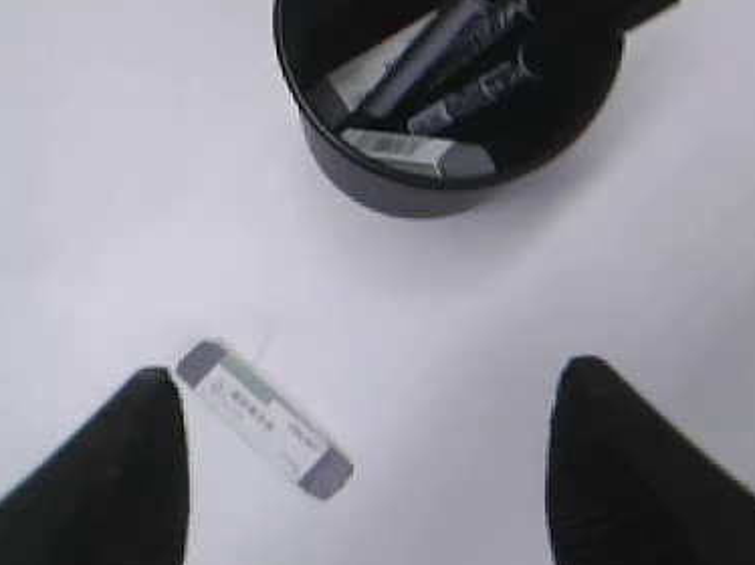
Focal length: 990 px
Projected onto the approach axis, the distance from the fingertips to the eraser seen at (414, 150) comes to 142 millimetres.
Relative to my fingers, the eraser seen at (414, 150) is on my right.
